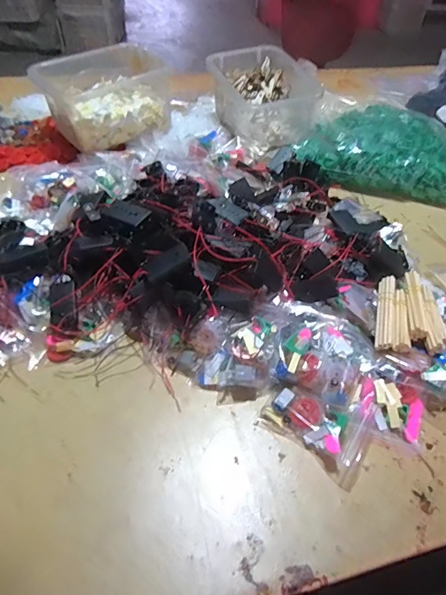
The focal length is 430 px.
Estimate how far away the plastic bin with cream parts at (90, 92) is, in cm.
85.2
